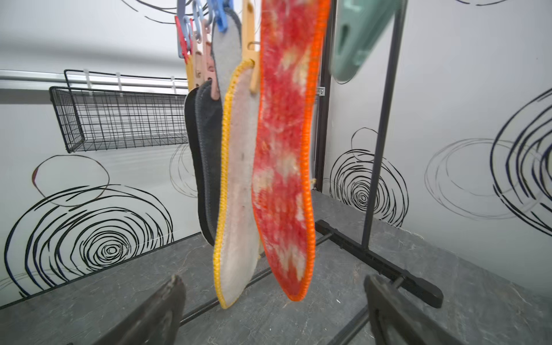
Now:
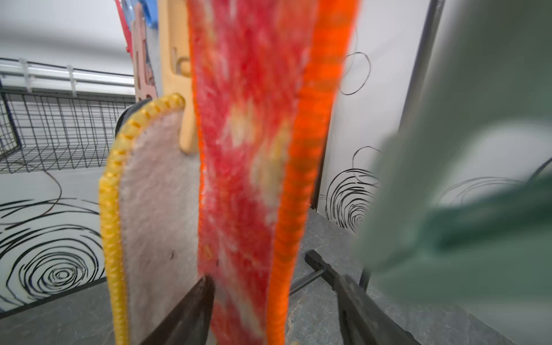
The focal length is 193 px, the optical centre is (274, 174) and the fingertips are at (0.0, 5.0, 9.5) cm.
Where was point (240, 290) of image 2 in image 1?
[284, 153]
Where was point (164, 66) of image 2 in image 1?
[243, 46]
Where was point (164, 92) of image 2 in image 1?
[243, 59]
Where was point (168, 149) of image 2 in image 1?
[246, 88]
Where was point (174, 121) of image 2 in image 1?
[250, 72]
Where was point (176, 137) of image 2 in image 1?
[249, 82]
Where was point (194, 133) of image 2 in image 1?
[258, 80]
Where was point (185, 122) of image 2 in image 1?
[254, 74]
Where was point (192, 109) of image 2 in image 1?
[258, 67]
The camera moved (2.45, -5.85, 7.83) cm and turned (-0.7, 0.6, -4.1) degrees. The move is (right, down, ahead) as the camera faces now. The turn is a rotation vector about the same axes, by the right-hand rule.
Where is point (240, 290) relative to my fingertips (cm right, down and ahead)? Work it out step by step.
Same point in image 1: (284, 153)
Lens distortion: small
Corrected for the turn = (284, 153) rotated by (0.7, -0.6, 4.1) degrees = (284, 151)
Shift in y = 151 - 290 = -139 px
Pixels from centre = 151 - 174 = -23 px
Depth = (focal length * move down - pixels from centre * move ahead) / shift = (193 * (-5.85) - (-23) * 7.83) / (-139) = (-1129.05 - (-180.09)) / (-139) = -948.96 / (-139) = 6.8 cm
Right of the camera ~ -1.2 cm
Down from the camera ~ 3.8 cm
Offset = (right, down, depth) - fingertips = (-1.2, 3.8, 6.8) - (0.0, 5.0, 9.5) = (-1.2, -1.2, -2.7) cm
Between the fingers? no
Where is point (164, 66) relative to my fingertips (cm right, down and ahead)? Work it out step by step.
Same point in image 1: (243, 46)
Lens distortion: small
Corrected for the turn = (243, 46) rotated by (0.7, -0.6, 4.1) degrees = (250, 40)
Shift in x = 250 - 164 = 86 px
Pixels from centre = 250 - 274 = -24 px
Depth = (focal length * move right - pixels from centre * move ahead) / shift = (193 * 2.45 - (-24) * 7.83) / 86 = (472.85 - (-187.92)) / 86 = 660.77 / 86 = 7.7 cm
Right of the camera ~ -4.4 cm
Down from the camera ~ -4.1 cm
Offset = (right, down, depth) - fingertips = (-4.4, -4.1, 7.7) - (0.0, 5.0, 9.5) = (-4.4, -9.1, -1.8) cm
Between the fingers? no
